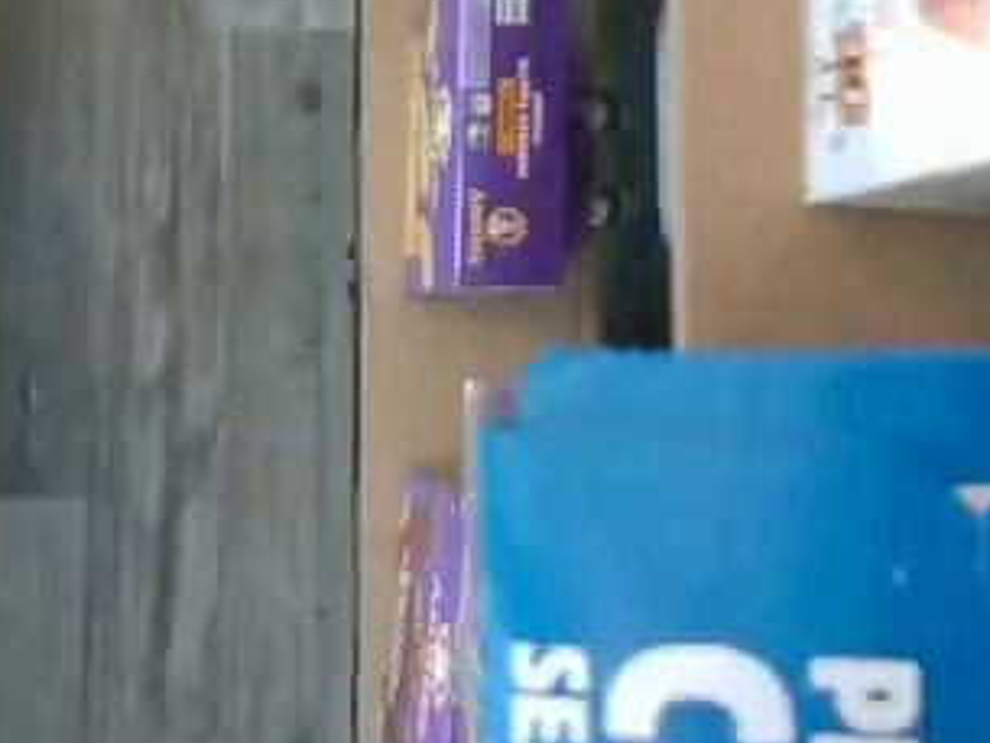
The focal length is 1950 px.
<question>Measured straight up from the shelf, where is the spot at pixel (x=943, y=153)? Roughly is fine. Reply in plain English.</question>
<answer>Relative to the shelf, the height of the spot at pixel (x=943, y=153) is 7 centimeters.</answer>
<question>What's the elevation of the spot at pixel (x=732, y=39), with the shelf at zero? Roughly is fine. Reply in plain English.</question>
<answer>The spot at pixel (x=732, y=39) is 0 centimeters above the shelf.</answer>
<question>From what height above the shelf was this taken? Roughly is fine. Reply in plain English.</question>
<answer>The camera is 34 centimeters above the shelf.</answer>
